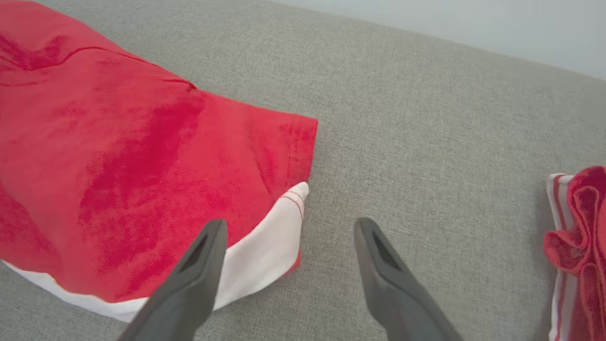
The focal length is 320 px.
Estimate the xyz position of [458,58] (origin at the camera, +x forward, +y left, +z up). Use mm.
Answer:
(329, -156, 112)

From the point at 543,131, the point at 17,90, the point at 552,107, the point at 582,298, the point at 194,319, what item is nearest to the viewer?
the point at 194,319

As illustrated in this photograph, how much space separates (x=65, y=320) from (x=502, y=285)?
10.08 inches

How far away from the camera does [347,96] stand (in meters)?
0.271

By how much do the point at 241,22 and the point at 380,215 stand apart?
0.795ft

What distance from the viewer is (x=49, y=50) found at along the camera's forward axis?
0.709 feet

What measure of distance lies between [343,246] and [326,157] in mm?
67

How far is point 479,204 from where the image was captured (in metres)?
0.221

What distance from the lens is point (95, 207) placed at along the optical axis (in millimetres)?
162

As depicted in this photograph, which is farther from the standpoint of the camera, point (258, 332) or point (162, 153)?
point (162, 153)

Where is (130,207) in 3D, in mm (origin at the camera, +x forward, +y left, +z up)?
(172, 93, -20)

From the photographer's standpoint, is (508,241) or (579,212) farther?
(508,241)

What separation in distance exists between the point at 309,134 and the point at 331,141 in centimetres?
2.8

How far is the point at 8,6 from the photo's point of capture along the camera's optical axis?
0.769 ft

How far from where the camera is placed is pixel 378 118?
25.9cm

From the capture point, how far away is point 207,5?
35.0 centimetres

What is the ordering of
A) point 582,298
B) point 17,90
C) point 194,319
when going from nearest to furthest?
point 194,319 < point 582,298 < point 17,90

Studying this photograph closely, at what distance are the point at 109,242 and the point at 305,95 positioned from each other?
0.579ft

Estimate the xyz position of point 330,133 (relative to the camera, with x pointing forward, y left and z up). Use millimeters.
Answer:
(245, -21, 28)

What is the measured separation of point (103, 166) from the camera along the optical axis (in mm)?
171

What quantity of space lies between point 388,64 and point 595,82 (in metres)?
0.236

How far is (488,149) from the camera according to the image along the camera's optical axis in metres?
0.250
